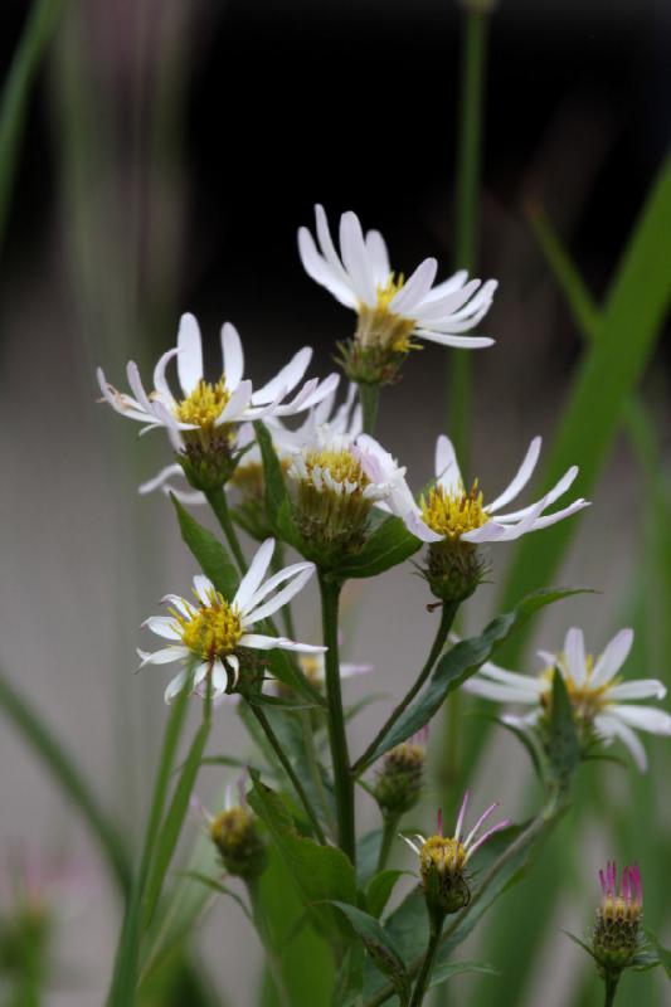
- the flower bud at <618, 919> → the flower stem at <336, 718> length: 4.1 cm
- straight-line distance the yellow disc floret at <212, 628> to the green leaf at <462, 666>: 3.1 cm
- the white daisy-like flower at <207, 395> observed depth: 30.0 cm
